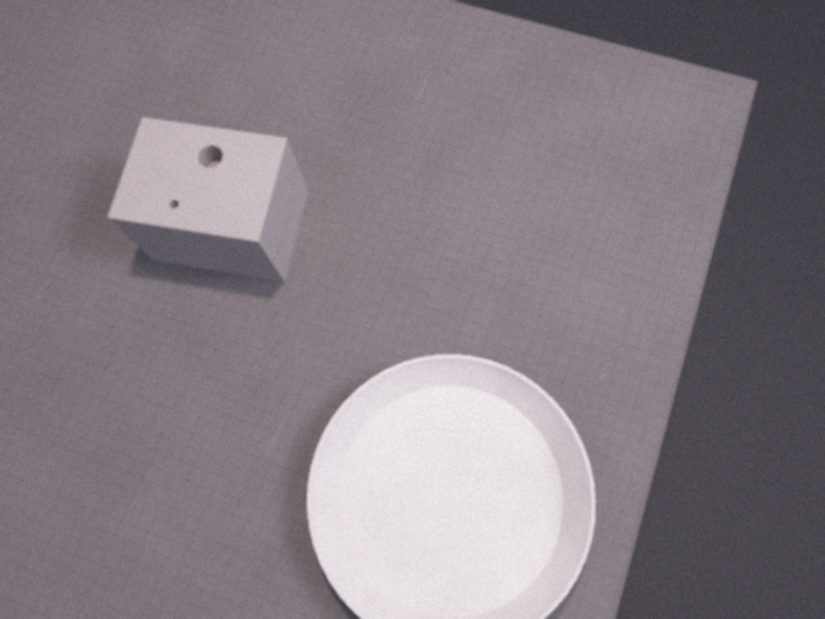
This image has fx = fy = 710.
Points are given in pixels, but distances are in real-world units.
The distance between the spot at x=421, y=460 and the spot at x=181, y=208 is 191 millimetres.
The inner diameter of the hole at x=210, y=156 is 14 millimetres.
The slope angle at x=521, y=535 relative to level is 0°.
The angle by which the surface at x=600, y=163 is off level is 0°.
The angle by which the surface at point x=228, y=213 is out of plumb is 90°.
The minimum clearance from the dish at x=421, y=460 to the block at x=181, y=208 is 87 millimetres.
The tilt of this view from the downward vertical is 18°.
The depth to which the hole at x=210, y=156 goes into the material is 16 millimetres.
